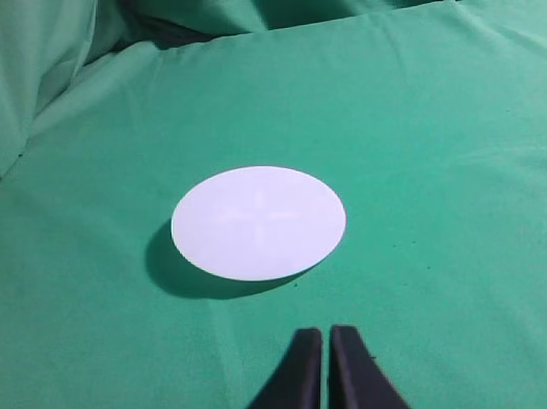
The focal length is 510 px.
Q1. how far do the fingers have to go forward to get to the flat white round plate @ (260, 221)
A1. Approx. 22.8cm.

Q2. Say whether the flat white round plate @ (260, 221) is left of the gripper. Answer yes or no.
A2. Yes.

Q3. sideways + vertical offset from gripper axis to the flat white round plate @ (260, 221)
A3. Left: 4.3cm, down: 4.6cm.

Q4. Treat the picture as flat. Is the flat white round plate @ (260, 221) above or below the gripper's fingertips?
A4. Above.

